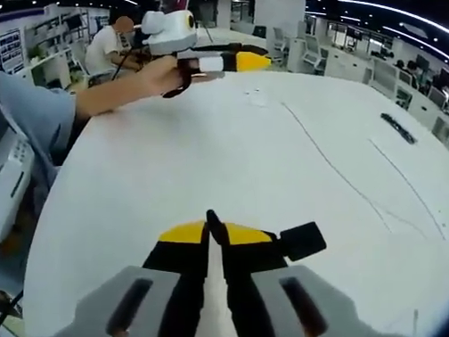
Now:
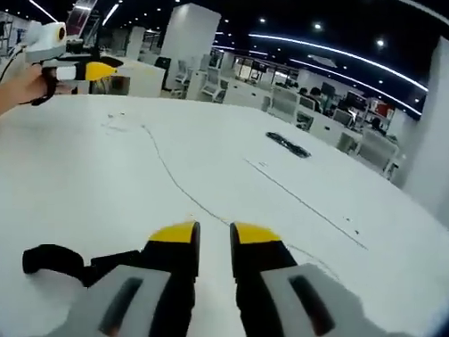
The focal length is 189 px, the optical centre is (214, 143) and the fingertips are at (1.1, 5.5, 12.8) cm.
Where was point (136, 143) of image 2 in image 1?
[280, 121]
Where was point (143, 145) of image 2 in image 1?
[288, 123]
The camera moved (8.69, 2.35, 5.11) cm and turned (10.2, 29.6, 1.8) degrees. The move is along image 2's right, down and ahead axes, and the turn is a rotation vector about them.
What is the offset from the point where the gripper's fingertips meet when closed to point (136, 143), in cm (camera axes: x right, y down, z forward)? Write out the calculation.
Same point in image 1: (280, 121)
Lens distortion: too large to triangulate
Estimated depth ≈ 32.7 cm
Right of the camera ≈ -14.4 cm
Down from the camera ≈ 0.1 cm
From the fingertips = (right, down, depth) - fingertips = (-14.4, 0.1, 32.7) - (1.1, 5.5, 12.8) = (-15.5, -5.4, 19.9) cm
Would the fingertips close on that exact spot? no
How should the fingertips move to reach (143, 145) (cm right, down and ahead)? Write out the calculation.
Same point in image 1: (288, 123)
Lens distortion: too large to triangulate
Estimated depth ≈ 32.7 cm
Right of the camera ≈ -12.9 cm
Down from the camera ≈ 0.4 cm
From the fingertips = (right, down, depth) - fingertips = (-12.9, 0.4, 32.7) - (1.1, 5.5, 12.8) = (-14.0, -5.1, 19.9) cm
Would the fingertips close on that exact spot? no
